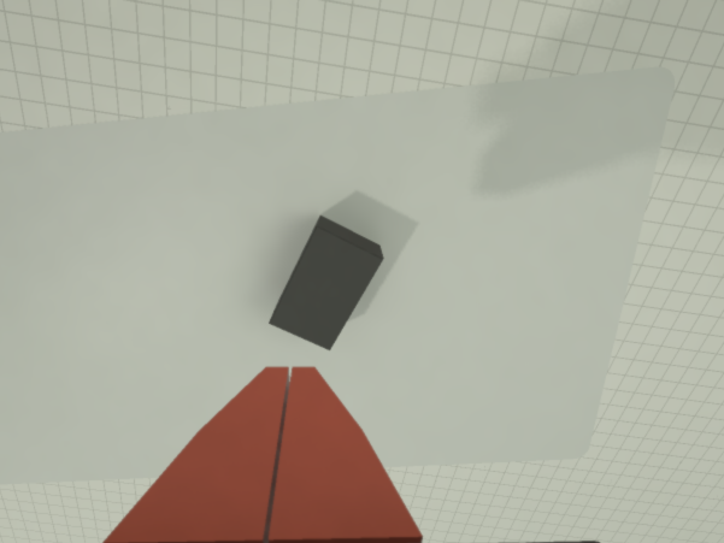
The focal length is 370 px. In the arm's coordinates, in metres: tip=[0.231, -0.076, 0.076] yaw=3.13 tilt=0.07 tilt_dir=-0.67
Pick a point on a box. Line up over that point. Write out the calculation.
Box: at (327, 283)
Going straight down, the gripper lands at: (313, 291)
Offset right in the picture ≈ 0.007 m
Offset up in the picture ≈ 0.005 m
Picture right, in the arm's axes = (cos(yaw), sin(yaw)) = (cos(3.13), sin(3.13)) = (-1.000, 0.012)
Picture up, in the arm's axes = (-sin(yaw), cos(yaw)) = (-0.012, -1.000)
Move = offset right × picture right + offset up × picture up = 0.007 × (-1.000, 0.012) + 0.005 × (-0.012, -1.000) = (-0.007, -0.005) m
Goal = tip + move = (0.231, -0.076) + (-0.007, -0.005) = (0.224, -0.081) m
Length of the move = √((-0.007)² + (-0.005)²) = 0.009 m
Lined up to begin with (within 0.02 m)? 0.009 < 0.02, so yes
